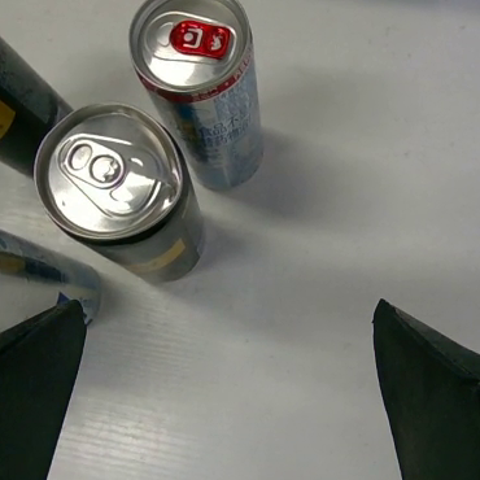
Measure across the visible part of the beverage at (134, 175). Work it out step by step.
Physical span ≈ 5.1 cm
Edge pixels: (93, 248), (162, 127)
Apparent span = √((162 - 93)² + (248 - 127)²) = 139 px
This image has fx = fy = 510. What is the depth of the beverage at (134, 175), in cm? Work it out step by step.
Distance from the camera = focal length · physical span / apparent span = 510 · 5.1 / 139 = 18.7 cm
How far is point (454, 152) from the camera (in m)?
0.33
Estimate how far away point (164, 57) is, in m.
0.21
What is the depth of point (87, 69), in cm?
36.1
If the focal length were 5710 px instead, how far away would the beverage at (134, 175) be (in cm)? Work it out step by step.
Distance from the camera = focal length · physical span / apparent span = 5710 · 5.1 / 139 = 209.5 cm
